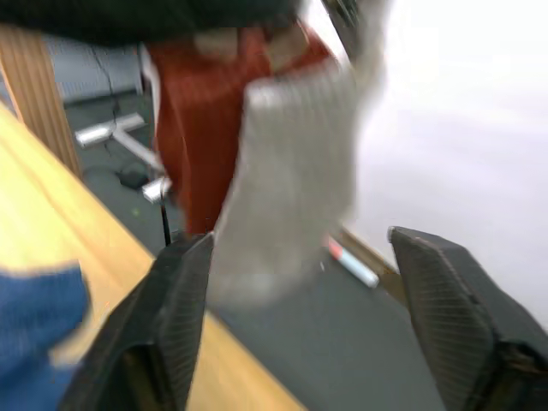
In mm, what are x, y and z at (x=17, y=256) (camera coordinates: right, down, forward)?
(-212, 44, 269)

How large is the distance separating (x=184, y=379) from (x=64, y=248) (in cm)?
26.4

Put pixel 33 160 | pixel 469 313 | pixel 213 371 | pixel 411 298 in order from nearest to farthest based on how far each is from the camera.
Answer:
pixel 469 313 < pixel 411 298 < pixel 213 371 < pixel 33 160

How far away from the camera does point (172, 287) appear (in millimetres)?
69

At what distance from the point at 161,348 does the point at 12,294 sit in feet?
0.785

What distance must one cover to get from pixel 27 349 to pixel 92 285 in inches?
2.27

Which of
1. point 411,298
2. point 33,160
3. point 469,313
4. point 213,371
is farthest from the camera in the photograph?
point 33,160

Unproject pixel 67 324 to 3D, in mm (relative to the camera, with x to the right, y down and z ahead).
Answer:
(-148, 85, 232)

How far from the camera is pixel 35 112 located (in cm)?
42.1

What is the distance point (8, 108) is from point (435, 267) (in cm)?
57.4

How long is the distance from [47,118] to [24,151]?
81 mm

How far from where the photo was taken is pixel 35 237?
28.5 cm

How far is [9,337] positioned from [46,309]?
0.98 inches

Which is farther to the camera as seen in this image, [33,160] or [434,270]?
[33,160]

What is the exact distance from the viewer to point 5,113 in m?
0.421

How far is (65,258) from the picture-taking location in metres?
0.273

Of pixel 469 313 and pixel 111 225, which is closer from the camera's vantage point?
pixel 469 313

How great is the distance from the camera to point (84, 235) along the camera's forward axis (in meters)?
0.294

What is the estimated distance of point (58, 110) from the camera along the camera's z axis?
0.434 metres

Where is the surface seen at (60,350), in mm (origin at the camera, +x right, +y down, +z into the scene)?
(-145, 99, 221)

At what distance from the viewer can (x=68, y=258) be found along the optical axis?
274 mm

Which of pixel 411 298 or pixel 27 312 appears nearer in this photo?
pixel 411 298

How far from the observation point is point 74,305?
0.801 ft
